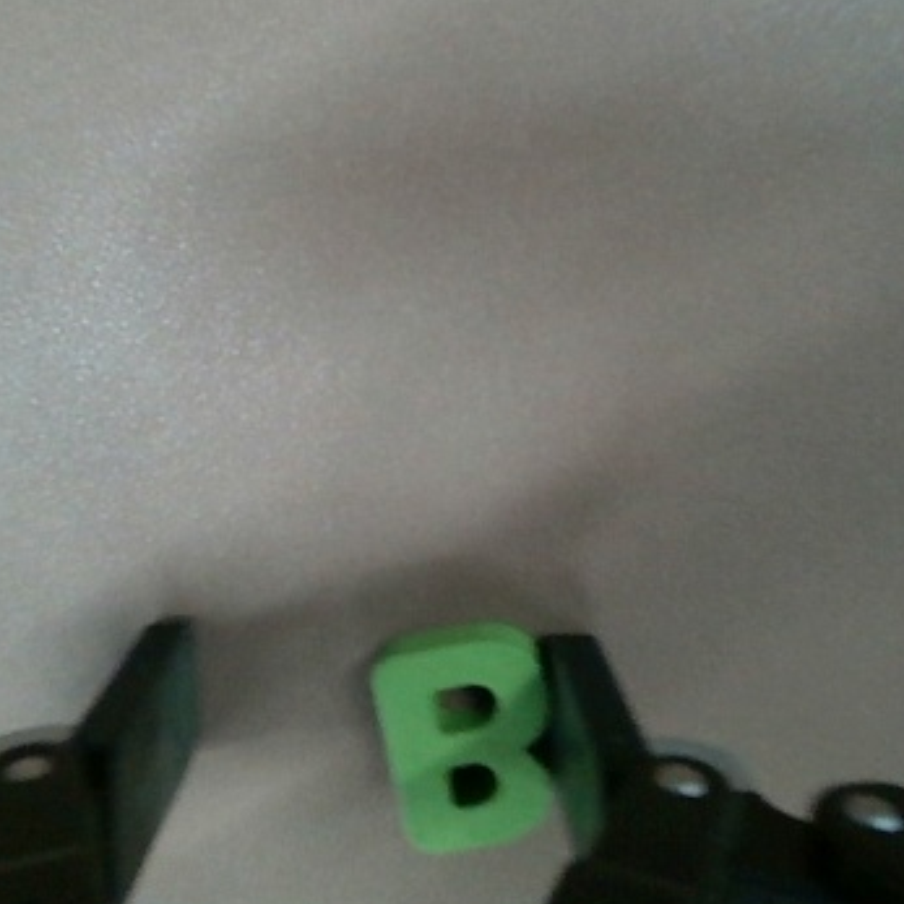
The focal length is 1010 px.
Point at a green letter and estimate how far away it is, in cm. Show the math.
Location: (459, 691)
Edges: (446, 630), (489, 844)
Span in pixels = √((489 − 446)² + (844 − 630)²) = 218 px
True span ≈ 3.2 cm
Depth = focal length × true span ÷ span in pixels = 1010 × 3.2 ÷ 218 = 14.8 cm
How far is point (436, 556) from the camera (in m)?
0.150
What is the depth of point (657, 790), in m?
0.111
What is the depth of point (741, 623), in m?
0.150
